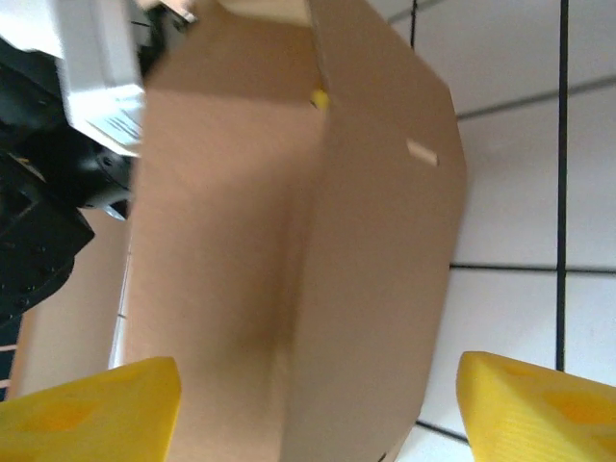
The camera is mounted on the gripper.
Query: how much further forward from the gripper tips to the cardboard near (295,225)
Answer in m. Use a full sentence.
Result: Projected onto the approach axis, the distance from the fingertips to the cardboard near (295,225) comes to 0.022 meters.
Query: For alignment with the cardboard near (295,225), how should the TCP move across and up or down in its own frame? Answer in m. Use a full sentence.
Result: In the gripper frame, pointing the fingers straight at the cardboard near (295,225) calls for a shift of 0.005 meters to the left and 0.030 meters up.
